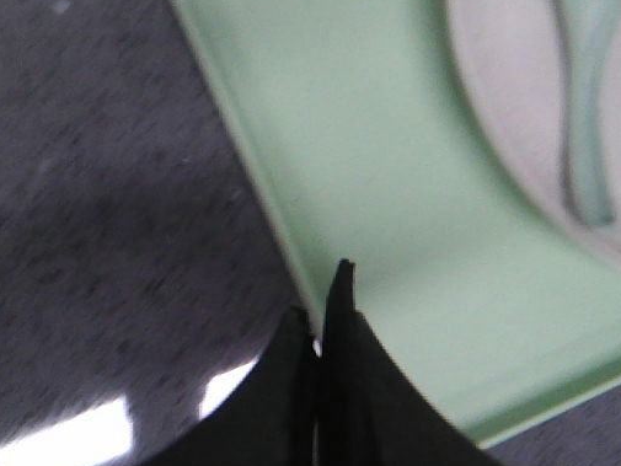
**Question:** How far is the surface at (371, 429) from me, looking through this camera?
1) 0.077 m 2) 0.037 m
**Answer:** 1)

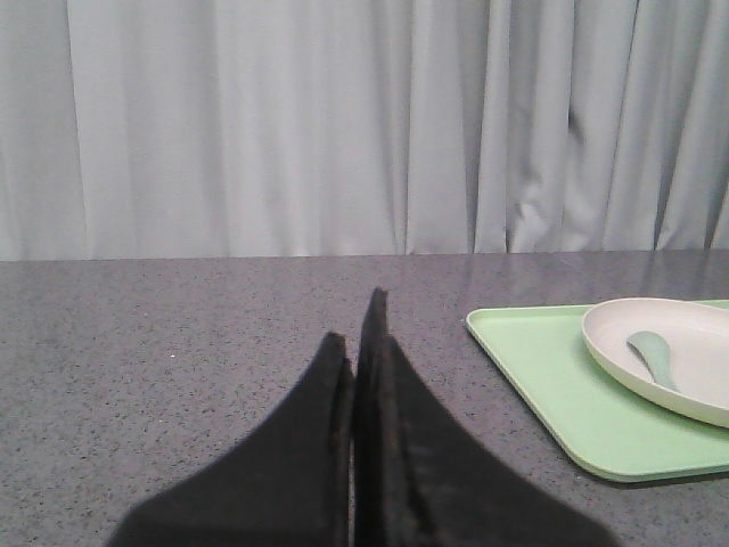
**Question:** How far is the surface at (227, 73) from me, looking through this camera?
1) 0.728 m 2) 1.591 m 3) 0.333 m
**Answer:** 1)

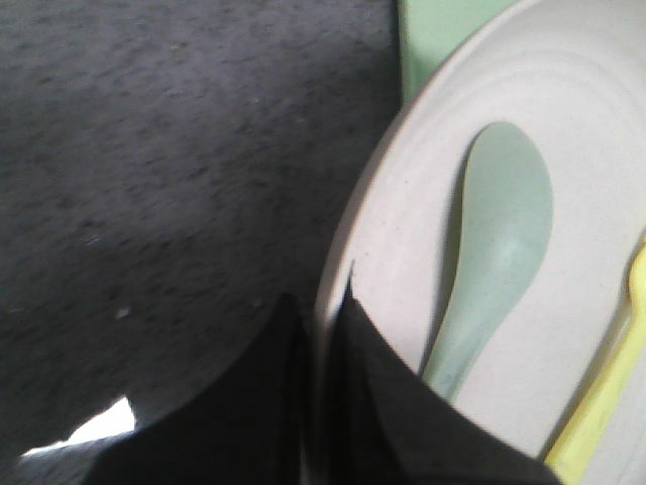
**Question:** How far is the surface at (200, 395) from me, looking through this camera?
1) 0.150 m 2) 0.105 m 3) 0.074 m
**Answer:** 3)

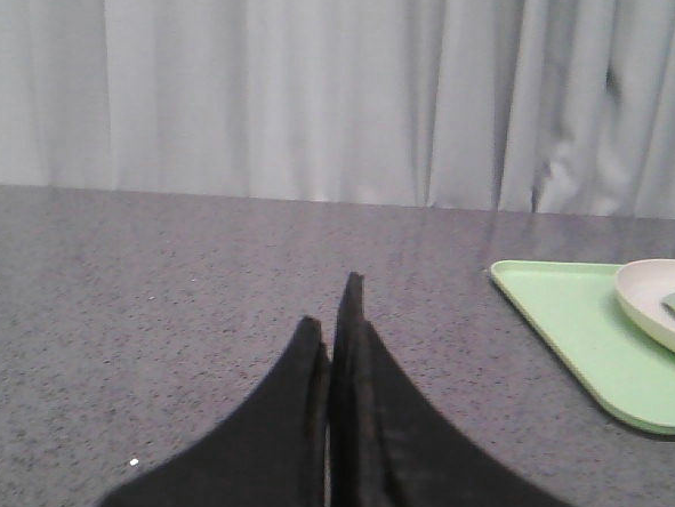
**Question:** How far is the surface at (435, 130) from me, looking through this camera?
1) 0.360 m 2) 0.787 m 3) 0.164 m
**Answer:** 2)

